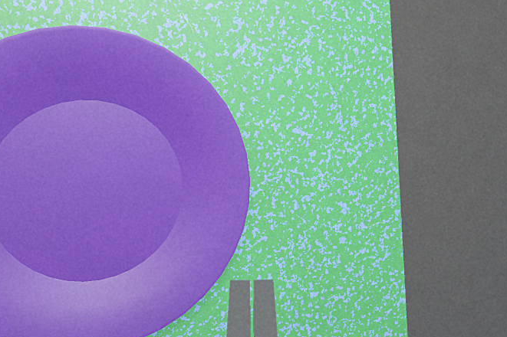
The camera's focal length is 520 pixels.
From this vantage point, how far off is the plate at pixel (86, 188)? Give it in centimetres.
40.2 cm from the camera.

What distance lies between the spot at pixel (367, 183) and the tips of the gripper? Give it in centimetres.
39.0 cm from the fingertips.

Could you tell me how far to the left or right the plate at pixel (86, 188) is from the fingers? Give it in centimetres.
Maybe 12.8 cm left.

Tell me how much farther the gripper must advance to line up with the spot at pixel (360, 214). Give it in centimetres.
Estimated 34.8 cm.

